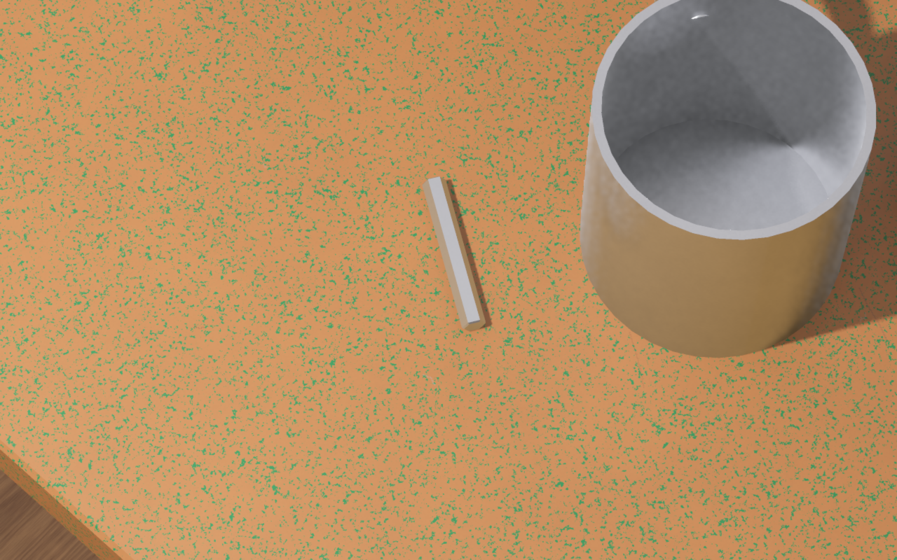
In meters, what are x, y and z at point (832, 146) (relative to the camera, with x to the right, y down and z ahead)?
(0.125, -0.043, 1.192)

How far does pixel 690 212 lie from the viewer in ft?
3.990

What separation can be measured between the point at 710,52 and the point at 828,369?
4.39 inches

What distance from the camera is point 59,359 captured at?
1199mm

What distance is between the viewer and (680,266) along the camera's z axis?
1138 mm

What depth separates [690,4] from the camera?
3.767 ft

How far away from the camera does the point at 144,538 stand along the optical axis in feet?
3.855

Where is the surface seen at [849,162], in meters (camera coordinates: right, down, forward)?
(0.128, -0.038, 1.172)

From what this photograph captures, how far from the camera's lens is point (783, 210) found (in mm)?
1217

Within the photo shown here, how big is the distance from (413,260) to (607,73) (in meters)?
0.114

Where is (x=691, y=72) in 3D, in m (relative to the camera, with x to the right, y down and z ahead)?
(0.079, -0.068, 1.195)

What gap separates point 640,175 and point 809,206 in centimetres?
5.7

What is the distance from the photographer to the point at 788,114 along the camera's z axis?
47.53 inches

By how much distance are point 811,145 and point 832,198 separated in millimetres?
96

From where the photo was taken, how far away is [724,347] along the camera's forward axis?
119.2cm

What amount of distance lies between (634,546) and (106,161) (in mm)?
220

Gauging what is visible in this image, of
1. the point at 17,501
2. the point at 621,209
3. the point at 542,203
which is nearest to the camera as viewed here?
the point at 621,209

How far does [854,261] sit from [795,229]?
10.6 centimetres

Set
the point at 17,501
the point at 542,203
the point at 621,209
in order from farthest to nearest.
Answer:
the point at 17,501, the point at 542,203, the point at 621,209

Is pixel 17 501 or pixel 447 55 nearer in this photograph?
pixel 447 55

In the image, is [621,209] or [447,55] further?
[447,55]

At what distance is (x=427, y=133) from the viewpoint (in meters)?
1.232

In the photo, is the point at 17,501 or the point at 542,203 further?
the point at 17,501
